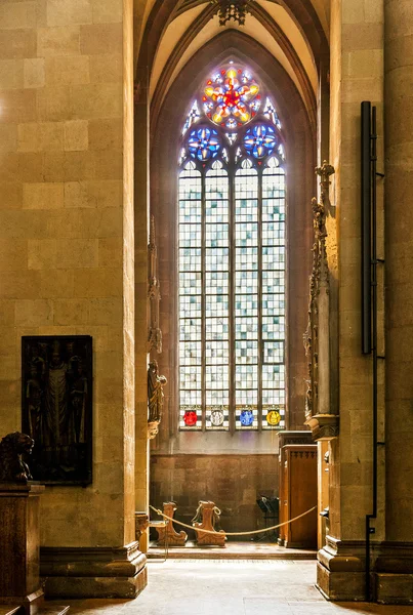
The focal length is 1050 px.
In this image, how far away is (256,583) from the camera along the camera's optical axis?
13.8 metres

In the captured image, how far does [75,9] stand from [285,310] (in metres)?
12.0

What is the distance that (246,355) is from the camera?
2430cm

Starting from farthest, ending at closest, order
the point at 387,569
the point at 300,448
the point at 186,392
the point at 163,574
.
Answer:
the point at 186,392, the point at 300,448, the point at 163,574, the point at 387,569

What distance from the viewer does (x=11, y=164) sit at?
1305 cm

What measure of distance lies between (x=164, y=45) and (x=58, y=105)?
1013 cm

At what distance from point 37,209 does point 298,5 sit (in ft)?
25.9

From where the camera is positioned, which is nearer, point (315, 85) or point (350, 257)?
point (350, 257)

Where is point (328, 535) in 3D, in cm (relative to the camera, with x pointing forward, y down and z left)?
(1310, 284, -152)

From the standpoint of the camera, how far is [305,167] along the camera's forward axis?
78.7 ft

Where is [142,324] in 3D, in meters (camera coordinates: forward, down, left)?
(17.97, 0.29, 1.09)

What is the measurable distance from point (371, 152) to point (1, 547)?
631 centimetres

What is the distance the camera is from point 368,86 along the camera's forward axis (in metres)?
12.9

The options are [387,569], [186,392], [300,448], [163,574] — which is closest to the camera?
[387,569]

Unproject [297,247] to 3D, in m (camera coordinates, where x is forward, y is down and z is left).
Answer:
(23.84, -1.36, -2.07)

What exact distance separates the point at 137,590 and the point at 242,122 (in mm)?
14924

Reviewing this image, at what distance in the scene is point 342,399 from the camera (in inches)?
493

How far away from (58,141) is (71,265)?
158 cm

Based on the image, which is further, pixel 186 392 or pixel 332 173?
pixel 186 392

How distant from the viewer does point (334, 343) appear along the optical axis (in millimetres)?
12789

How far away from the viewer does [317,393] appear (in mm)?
12977

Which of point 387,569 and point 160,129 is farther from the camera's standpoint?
point 160,129

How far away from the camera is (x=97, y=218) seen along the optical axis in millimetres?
12875
